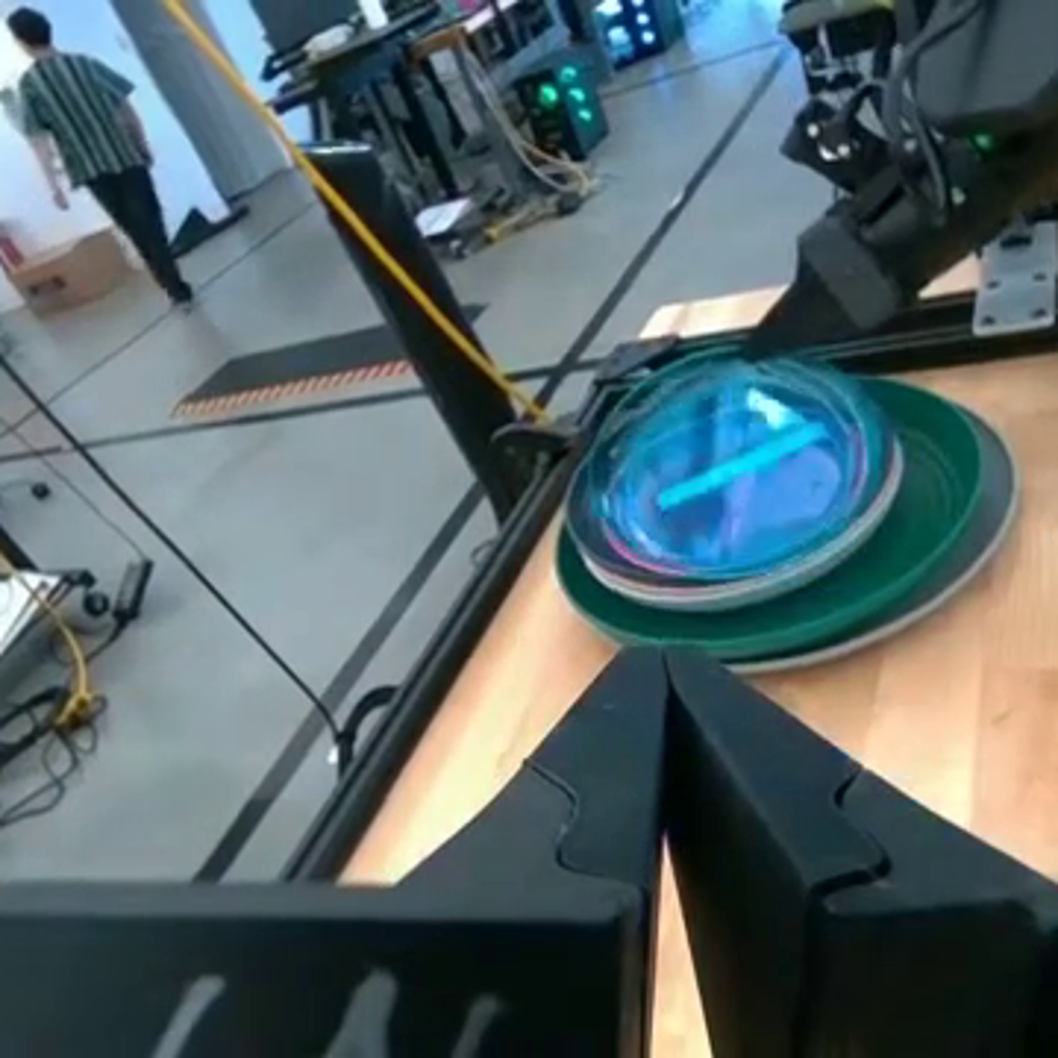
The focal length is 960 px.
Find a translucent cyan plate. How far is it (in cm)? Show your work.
Pixel: (733, 471)
Endpoints: (574, 483), (888, 461)
Apparent size = √((888 - 574)² + (483 - 461)²) = 315 px
Real size ≈ 19.4 cm
Distance = focal length · real size / apparent size = 960 · 19.4 / 315 = 59.1 cm
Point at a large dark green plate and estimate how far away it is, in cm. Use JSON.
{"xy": [818, 615], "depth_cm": 48.2}
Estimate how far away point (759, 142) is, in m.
4.56
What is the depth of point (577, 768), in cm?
7.4
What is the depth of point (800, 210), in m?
3.67
